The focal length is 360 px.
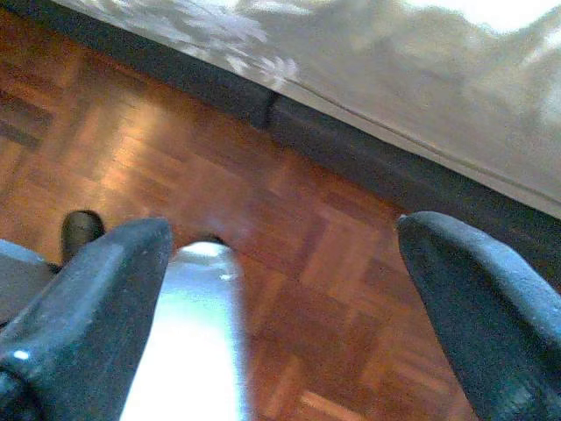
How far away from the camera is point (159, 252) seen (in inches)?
3.57

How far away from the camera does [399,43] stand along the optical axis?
0.27 m

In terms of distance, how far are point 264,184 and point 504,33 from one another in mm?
468

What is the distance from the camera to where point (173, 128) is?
2.138ft

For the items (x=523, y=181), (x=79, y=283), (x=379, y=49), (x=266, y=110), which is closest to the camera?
(x=79, y=283)

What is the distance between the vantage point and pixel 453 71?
10.89 inches

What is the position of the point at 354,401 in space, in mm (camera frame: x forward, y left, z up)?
(683, -146, -383)

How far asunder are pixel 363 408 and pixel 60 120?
0.80 metres

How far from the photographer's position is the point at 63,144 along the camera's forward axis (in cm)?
64.1

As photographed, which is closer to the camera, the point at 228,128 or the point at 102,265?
the point at 102,265

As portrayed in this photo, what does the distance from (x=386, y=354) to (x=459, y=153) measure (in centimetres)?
46.3

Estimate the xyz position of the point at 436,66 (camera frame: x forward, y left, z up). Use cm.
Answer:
(27.9, -12.5, 11.2)

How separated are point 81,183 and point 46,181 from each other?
60mm

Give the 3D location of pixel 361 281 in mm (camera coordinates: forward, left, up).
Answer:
(679, -158, -147)

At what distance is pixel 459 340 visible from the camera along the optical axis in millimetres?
76

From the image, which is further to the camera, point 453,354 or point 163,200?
point 163,200

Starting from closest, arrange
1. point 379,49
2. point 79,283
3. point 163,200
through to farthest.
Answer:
1. point 79,283
2. point 379,49
3. point 163,200

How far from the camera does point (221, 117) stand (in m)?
0.65

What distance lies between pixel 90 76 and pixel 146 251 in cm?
69.3

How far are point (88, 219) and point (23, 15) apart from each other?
0.36 metres

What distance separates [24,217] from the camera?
635 mm

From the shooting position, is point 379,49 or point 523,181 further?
point 523,181

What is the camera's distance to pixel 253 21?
1.051 feet
